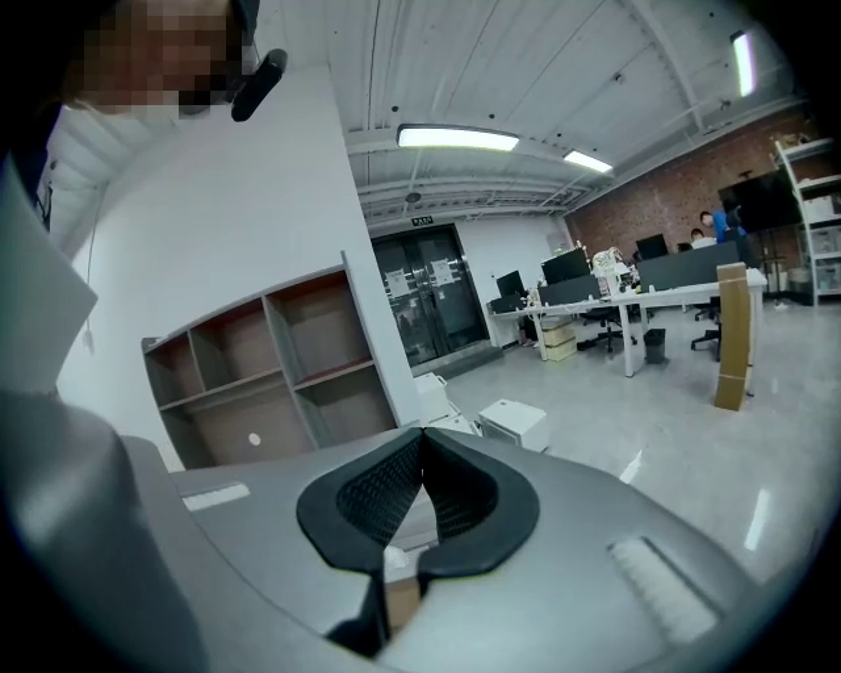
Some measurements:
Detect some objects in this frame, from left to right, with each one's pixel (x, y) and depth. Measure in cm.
black glass door: [431, 295], 363.6 cm
white box: [435, 404], 150.2 cm
white box: [459, 422], 135.9 cm
black computer monitor: [510, 284], 294.6 cm
white box: [521, 425], 107.0 cm
black computer monitor: [573, 264], 176.1 cm
black office chair: [607, 317], 200.5 cm

